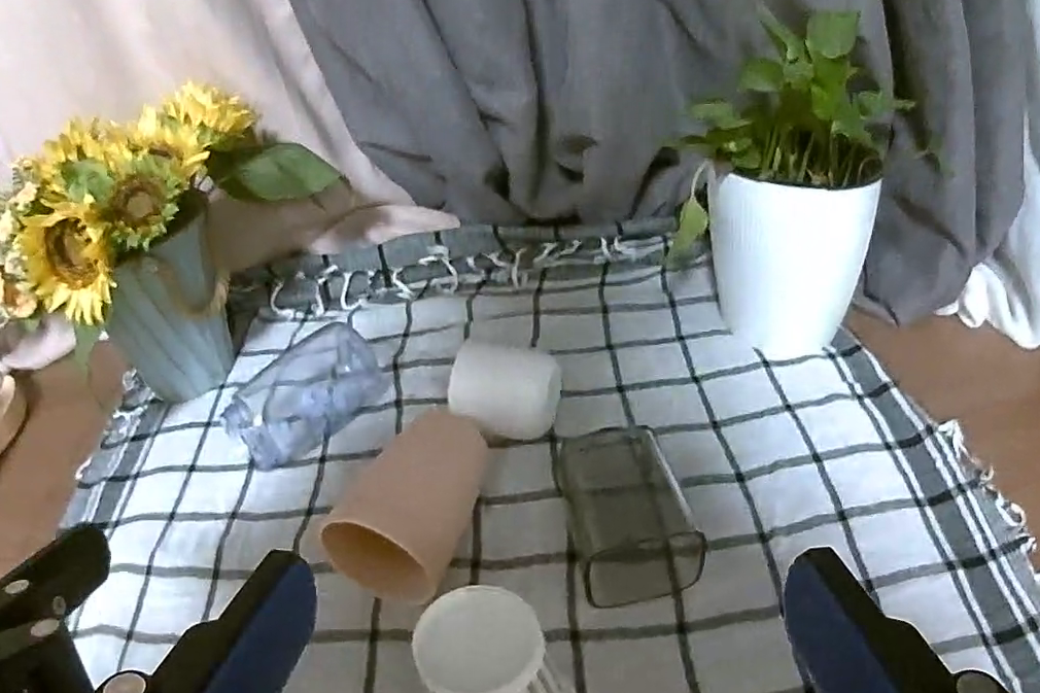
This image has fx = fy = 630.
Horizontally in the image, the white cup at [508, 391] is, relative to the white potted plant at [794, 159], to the left.
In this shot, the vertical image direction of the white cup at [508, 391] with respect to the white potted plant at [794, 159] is down.
